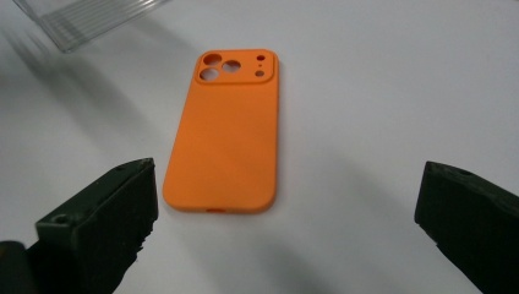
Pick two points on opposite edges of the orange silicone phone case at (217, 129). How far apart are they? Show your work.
True size: about 7.3 cm
Edge pixels: (179, 129), (277, 131)
Size in pixels = sqrt((277 - 179)^2 + (131 - 129)^2) = 98 px
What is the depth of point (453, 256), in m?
0.075
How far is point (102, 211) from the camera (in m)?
0.061
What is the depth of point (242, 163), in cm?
17.9
